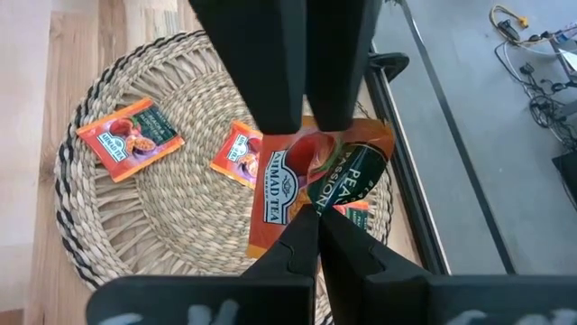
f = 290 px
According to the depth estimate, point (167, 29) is 1.2 feet from the camera.
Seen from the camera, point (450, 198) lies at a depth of 5.8 feet.
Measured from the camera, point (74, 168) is 0.9 feet away.
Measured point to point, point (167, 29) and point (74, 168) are 0.7 feet apart.
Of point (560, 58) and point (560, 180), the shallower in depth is point (560, 180).
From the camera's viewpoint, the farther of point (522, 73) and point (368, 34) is point (522, 73).
